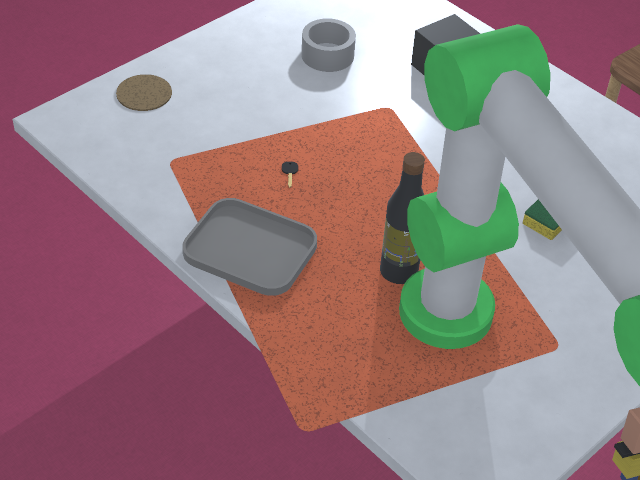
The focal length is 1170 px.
1. Which one's further back, the coaster at (144,92) or the bottle at (397,229)?
the coaster
2. Could you check which is nearer to the camera, the spot at (429,188) or the spot at (497,218)?
the spot at (497,218)
3. Please estimate how far the tray at (250,246) lies from the coaster at (144,92).
about 0.42 m
